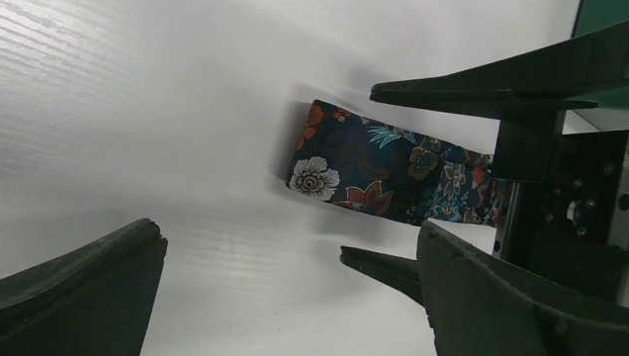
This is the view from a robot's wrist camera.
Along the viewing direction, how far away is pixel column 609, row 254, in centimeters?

16.5 centimeters

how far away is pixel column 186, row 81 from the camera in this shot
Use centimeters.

19.1 centimeters

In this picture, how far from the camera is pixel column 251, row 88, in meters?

0.214 meters

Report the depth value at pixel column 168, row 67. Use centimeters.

18.4 centimeters

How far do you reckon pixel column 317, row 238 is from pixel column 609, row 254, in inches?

5.9 inches

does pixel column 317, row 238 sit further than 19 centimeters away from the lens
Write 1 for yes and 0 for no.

1

